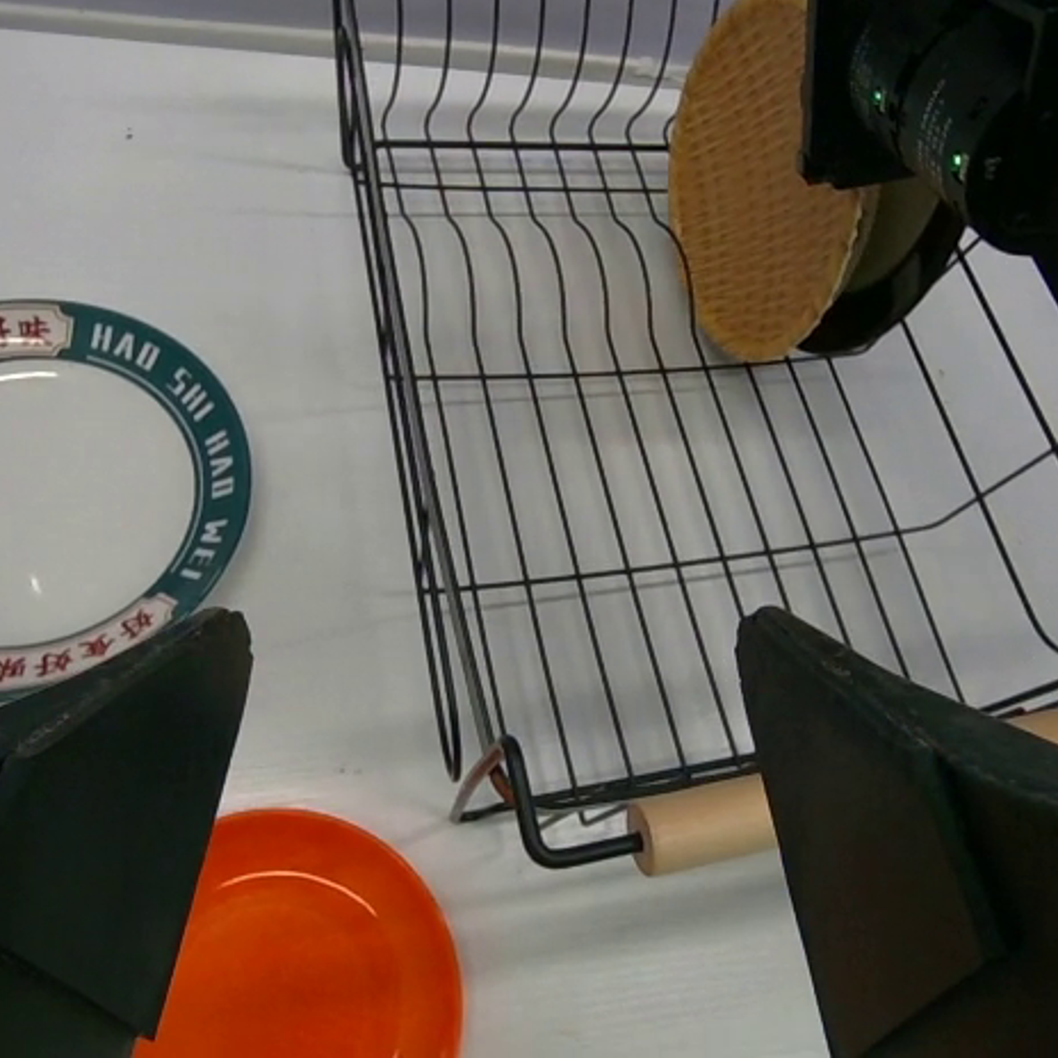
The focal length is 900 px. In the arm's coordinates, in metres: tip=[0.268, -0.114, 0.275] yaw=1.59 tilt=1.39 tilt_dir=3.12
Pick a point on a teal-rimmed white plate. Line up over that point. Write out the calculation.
Teal-rimmed white plate: at (23, 475)
Spot straight below the gripper: (392, 849)
Gap right in the image ≈ -0.181 m
Gap up in the image ≈ 0.163 m
Image right, in the arm's axes = (cos(yaw), sin(yaw)) = (cos(1.59), sin(1.59)) = (-0.019, 1.000)
Image up, in the arm's axes = (-sin(yaw), cos(yaw)) = (-1.000, -0.019)
Move = gap right × image right + gap up × image up = -0.181 × (-0.019, 1.000) + 0.163 × (-1.000, -0.019) = (-0.160, -0.184) m
Target = tip + move = (0.268, -0.114) + (-0.160, -0.184) = (0.108, -0.298) m
Length of the move = √((-0.160)² + (-0.184)²) = 0.244 m
Lined up before moving (within 0.02 m)? 0.244 ≥ 0.02, so no
